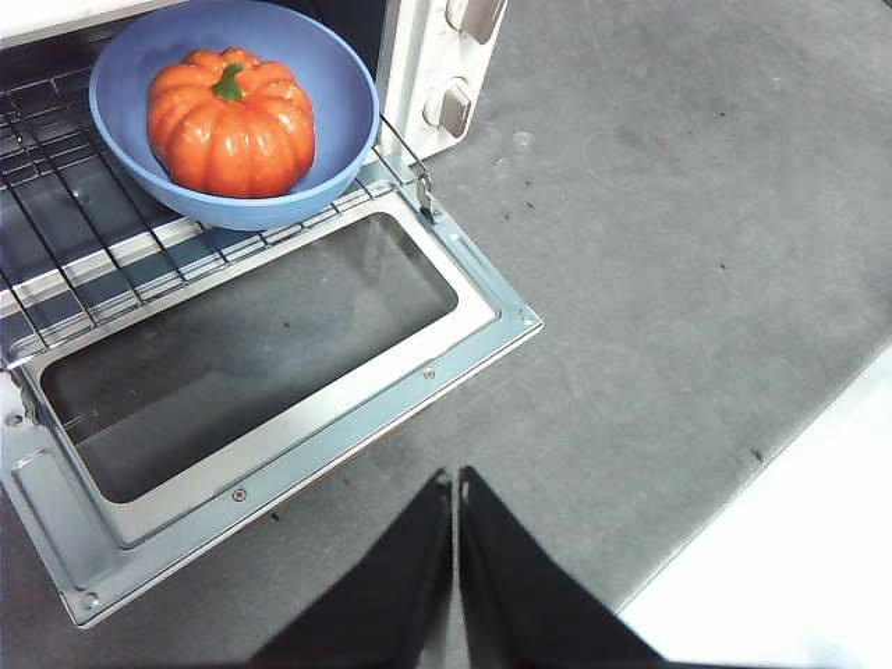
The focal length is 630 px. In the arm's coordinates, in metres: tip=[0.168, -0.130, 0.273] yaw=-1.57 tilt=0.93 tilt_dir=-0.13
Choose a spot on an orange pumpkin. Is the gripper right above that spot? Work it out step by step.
Orange pumpkin: at (230, 114)
Going straight down, the gripper lands at: (377, 645)
Error right in the picture ~ -0.092 m
Error up in the picture ~ 0.208 m
Picture right, in the arm's axes = (cos(yaw), sin(yaw)) = (cos(-1.57), sin(-1.57)) = (0.001, -1.000)
Picture up, in the arm's axes = (-sin(yaw), cos(yaw)) = (1.000, 0.001)
Move = error right * picture right + error up * picture up = -0.092 * (0.001, -1.000) + 0.208 * (1.000, 0.001) = (0.208, 0.092) m
New position = tip + move = (0.168, -0.130) + (0.208, 0.092) = (0.376, -0.038) m
Distance to move = sqrt(0.208**2 + 0.092**2) = 0.227 m
Lined up (within 0.02 m)? 0.227 >= 0.02, so no
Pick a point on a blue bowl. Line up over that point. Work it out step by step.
Blue bowl: at (332, 75)
Going straight down, the gripper lands at: (377, 645)
Error right in the picture ~ -0.051 m
Error up in the picture ~ 0.275 m
Picture right, in the arm's axes = (cos(yaw), sin(yaw)) = (cos(-1.57), sin(-1.57)) = (0.001, -1.000)
Picture up, in the arm's axes = (-sin(yaw), cos(yaw)) = (1.000, 0.001)
Move = error right * picture right + error up * picture up = -0.051 * (0.001, -1.000) + 0.275 * (1.000, 0.001) = (0.275, 0.051) m
New position = tip + move = (0.168, -0.130) + (0.275, 0.051) = (0.443, -0.079) m
Distance to move = sqrt(0.275**2 + 0.051**2) = 0.280 m
Lined up before moving (within 0.02 m)? 0.280 >= 0.02, so no
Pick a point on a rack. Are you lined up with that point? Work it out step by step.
Rack: at (94, 250)
Going straight down, the gripper lands at: (377, 645)
Error right in the picture ~ -0.184 m
Error up in the picture ~ 0.206 m
Picture right, in the arm's axes = (cos(yaw), sin(yaw)) = (cos(-1.57), sin(-1.57)) = (0.001, -1.000)
Picture up, in the arm's axes = (-sin(yaw), cos(yaw)) = (1.000, 0.001)
Move = error right * picture right + error up * picture up = -0.184 * (0.001, -1.000) + 0.206 * (1.000, 0.001) = (0.206, 0.184) m
New position = tip + move = (0.168, -0.130) + (0.206, 0.184) = (0.374, 0.054) m
Distance to move = sqrt(0.206**2 + 0.184**2) = 0.276 m
Lined up (within 0.02 m)? 0.276 >= 0.02, so no
